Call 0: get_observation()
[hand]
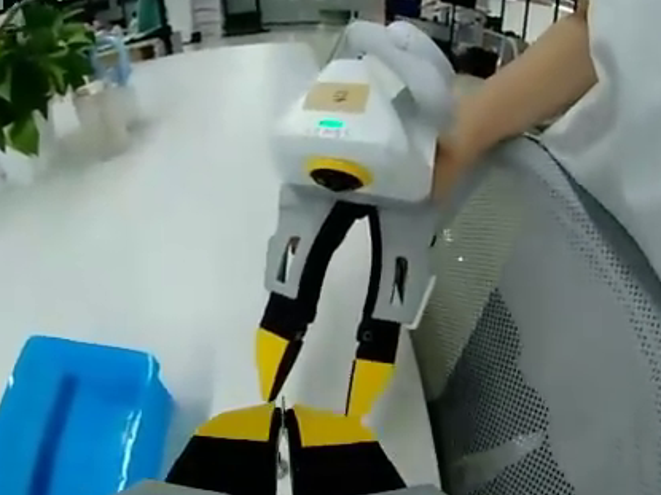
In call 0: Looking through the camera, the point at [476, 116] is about 21.0 cm away.
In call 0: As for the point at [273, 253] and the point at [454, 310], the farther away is the point at [454, 310].
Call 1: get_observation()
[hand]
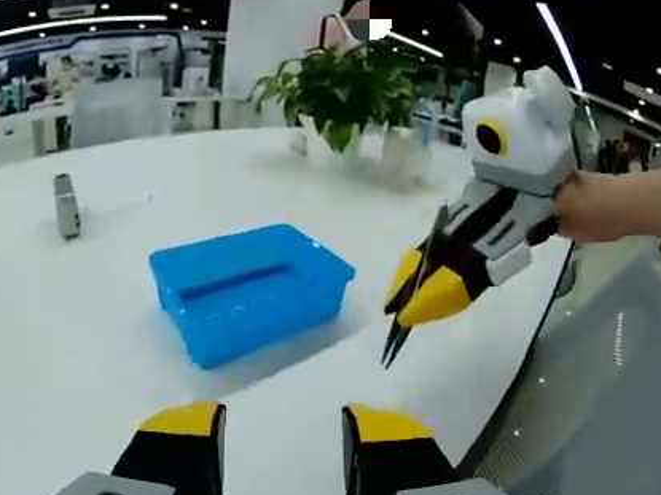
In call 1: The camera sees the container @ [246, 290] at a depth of 34.8 cm.
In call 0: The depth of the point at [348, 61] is 12.6 cm.
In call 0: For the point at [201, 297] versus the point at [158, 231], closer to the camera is the point at [201, 297].
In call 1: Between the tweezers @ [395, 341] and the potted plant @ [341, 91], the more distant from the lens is the potted plant.
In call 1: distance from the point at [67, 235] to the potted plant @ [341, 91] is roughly 56.9 cm
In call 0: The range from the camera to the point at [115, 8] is 337.6 cm.
